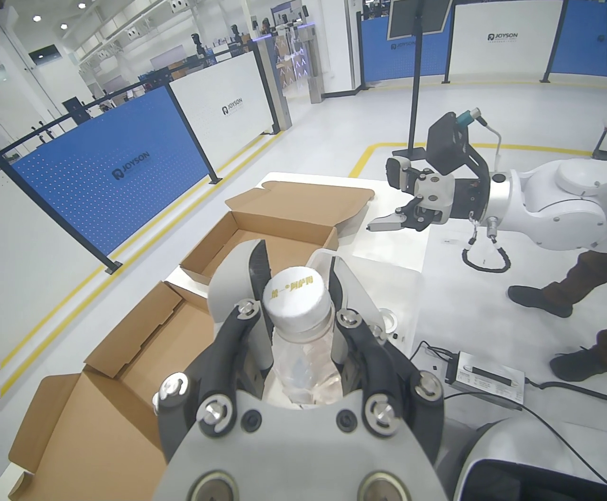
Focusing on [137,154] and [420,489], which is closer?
[420,489]

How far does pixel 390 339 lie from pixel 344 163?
2.270m

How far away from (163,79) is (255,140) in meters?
1.514

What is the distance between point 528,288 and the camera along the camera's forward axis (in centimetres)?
104.7

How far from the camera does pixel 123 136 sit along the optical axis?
6.228ft

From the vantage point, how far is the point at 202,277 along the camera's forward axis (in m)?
0.516

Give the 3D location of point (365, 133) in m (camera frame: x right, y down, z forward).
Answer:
(0.799, -1.540, 2.701)

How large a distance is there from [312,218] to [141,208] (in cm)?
231.6

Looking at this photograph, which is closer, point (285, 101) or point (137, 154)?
point (137, 154)

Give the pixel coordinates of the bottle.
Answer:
(304, 361)

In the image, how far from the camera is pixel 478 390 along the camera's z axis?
2.698ft

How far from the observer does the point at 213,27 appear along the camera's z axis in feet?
11.584

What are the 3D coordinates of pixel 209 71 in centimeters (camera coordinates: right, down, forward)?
(-99.0, -208.8, 239.0)

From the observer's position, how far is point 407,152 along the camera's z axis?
213.1cm

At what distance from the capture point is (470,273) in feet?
4.107

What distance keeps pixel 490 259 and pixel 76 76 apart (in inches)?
160.81

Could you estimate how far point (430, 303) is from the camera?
118.9 centimetres

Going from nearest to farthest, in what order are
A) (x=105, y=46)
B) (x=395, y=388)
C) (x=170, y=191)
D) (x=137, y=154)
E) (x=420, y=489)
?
(x=420, y=489)
(x=395, y=388)
(x=137, y=154)
(x=170, y=191)
(x=105, y=46)
